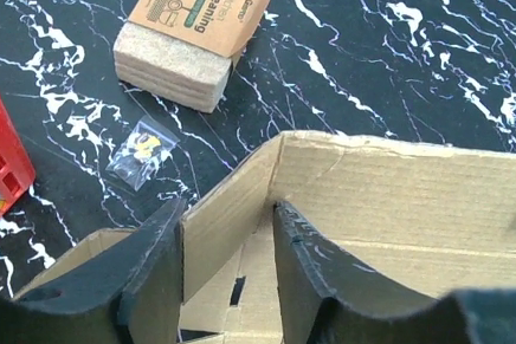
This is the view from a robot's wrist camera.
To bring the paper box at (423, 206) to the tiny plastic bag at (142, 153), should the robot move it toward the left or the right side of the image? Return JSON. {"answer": "left"}
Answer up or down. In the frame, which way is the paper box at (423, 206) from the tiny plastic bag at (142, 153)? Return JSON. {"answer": "down"}
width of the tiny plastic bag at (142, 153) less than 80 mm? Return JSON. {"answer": true}
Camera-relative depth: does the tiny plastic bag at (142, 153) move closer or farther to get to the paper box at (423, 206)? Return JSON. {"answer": "closer"}
